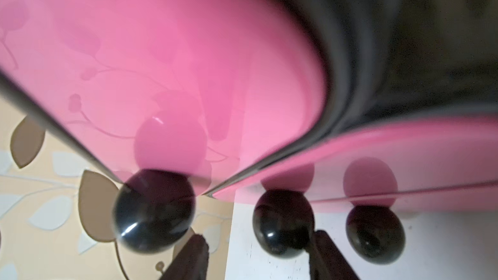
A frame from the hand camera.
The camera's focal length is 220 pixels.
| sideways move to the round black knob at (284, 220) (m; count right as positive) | 0.013 |
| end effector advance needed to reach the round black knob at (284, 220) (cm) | 0.5 |
